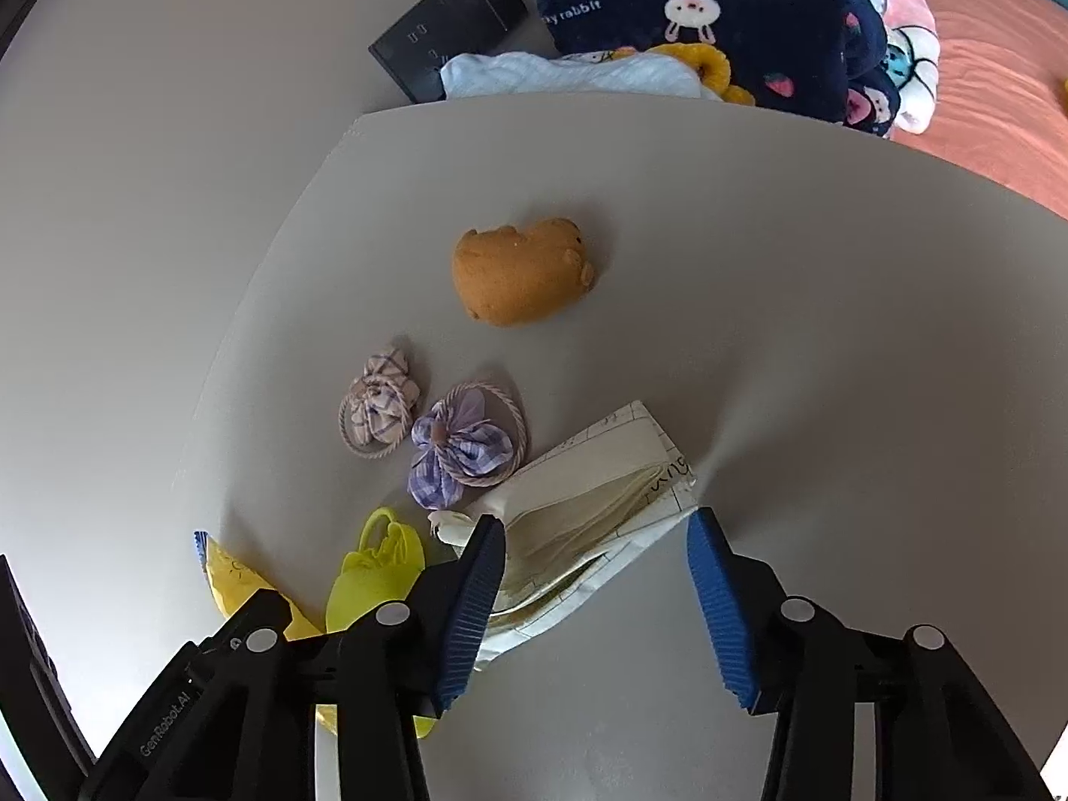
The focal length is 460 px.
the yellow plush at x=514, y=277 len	0.04 m
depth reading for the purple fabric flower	0.14 m
